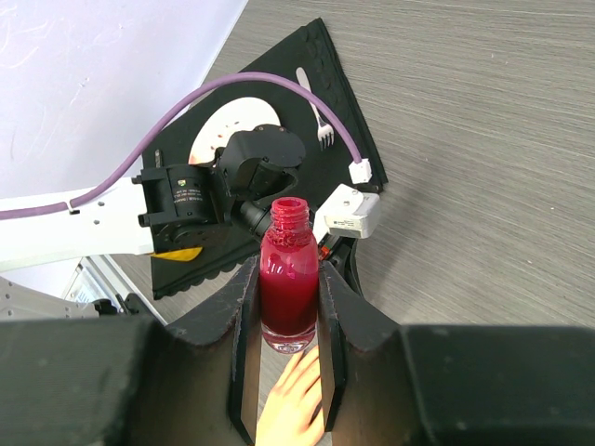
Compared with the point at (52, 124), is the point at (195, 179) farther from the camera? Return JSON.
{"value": false}
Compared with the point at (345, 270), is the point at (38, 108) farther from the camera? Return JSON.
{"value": true}
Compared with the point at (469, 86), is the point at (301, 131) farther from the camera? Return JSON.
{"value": true}
